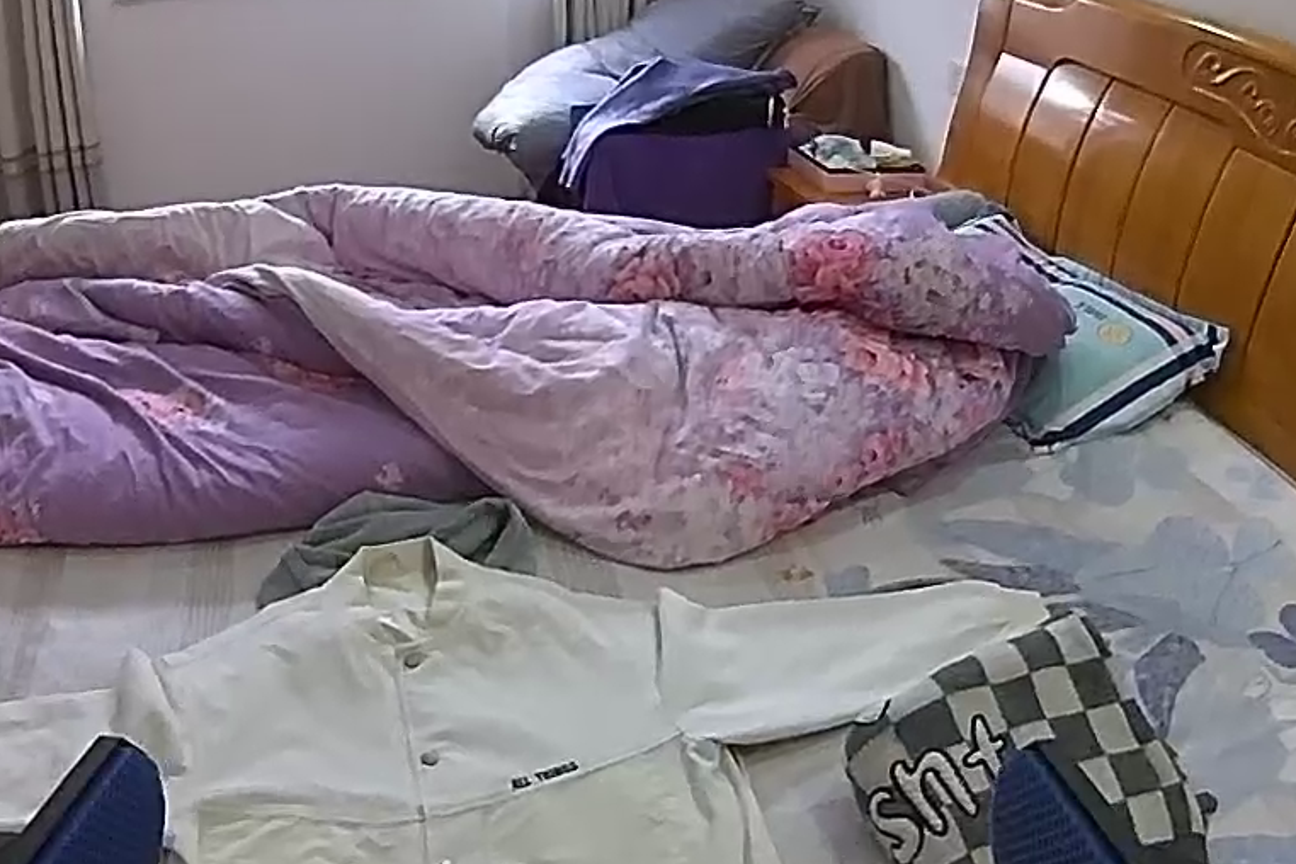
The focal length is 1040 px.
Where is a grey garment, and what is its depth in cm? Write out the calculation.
Position in the image: (487, 529)
Opposite edges: (285, 554), (530, 524)
Size in the image = sqrt((530 - 285)^2 + (554 - 524)^2) = 247 px
Real size: about 27.9 cm
Distance from the camera = focal length * real size / size in the image = 1040 * 27.9 / 247 = 117.5 cm
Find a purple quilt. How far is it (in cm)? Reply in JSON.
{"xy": [676, 398], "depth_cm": 125.0}
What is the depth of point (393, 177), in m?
3.44
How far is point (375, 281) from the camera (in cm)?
163.5
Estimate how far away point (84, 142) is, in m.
3.04
